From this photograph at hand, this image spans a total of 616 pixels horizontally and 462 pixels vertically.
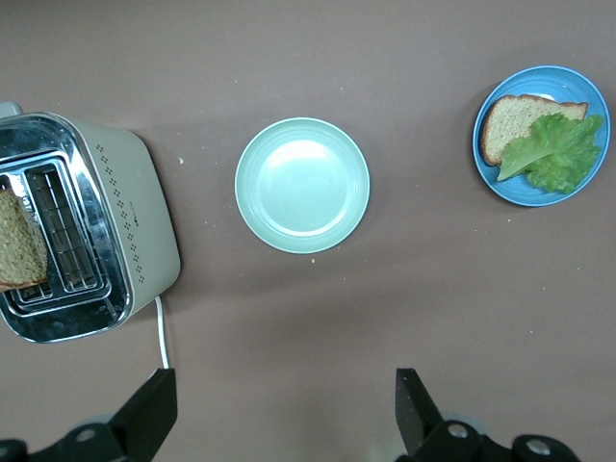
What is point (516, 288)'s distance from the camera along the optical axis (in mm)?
598

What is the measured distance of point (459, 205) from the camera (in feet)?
1.895

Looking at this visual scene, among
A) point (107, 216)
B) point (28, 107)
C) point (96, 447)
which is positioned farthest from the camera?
point (28, 107)

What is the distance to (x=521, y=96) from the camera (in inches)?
21.05

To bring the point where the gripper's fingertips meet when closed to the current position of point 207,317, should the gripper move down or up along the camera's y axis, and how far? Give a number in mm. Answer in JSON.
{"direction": "down", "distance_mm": 72}

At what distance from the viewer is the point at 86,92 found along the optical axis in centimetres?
55.1

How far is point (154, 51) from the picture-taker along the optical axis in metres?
0.541

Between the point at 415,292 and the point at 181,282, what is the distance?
37.6 cm

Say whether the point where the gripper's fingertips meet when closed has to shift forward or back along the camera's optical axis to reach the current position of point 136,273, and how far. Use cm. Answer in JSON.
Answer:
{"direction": "forward", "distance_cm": 26.9}

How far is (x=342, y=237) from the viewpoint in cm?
56.6

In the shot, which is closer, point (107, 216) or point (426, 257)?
point (107, 216)

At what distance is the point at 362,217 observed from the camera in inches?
22.03

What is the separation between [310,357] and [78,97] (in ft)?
1.771

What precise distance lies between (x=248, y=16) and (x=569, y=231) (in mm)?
588

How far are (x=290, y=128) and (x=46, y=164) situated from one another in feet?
0.993

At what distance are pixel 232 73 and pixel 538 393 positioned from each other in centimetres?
71.7

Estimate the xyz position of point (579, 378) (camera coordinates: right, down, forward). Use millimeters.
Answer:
(452, 242, 622)

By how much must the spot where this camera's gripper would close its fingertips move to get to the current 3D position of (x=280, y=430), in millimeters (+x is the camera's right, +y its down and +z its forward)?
(-42, 276, 476)

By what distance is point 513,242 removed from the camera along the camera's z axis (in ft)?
1.924

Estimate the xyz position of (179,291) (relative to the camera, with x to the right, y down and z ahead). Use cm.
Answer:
(-21.2, 9.0, 60.0)

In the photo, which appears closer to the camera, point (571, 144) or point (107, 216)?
point (107, 216)

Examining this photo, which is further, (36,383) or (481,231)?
(36,383)

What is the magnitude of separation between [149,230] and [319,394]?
0.382 m

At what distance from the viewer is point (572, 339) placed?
24.06 inches

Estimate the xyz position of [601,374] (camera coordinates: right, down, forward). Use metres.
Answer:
(0.487, 0.235, 0.621)

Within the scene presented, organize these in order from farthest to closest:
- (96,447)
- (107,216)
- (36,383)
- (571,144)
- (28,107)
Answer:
(36,383) > (28,107) > (571,144) > (107,216) > (96,447)

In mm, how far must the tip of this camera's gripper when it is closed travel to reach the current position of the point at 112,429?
73
